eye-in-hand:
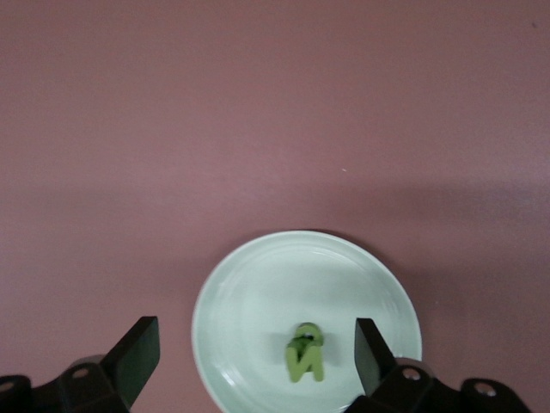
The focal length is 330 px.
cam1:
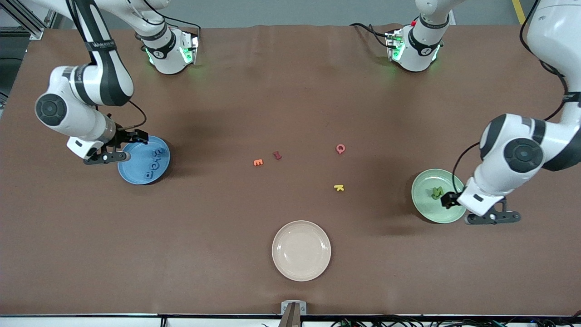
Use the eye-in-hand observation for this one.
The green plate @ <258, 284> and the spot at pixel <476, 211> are 20.4 cm apart.
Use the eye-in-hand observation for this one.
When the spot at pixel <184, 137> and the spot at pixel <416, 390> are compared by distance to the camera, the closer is the spot at pixel <416, 390>.
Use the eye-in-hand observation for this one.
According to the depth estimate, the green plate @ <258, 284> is 31.6 cm from the camera.
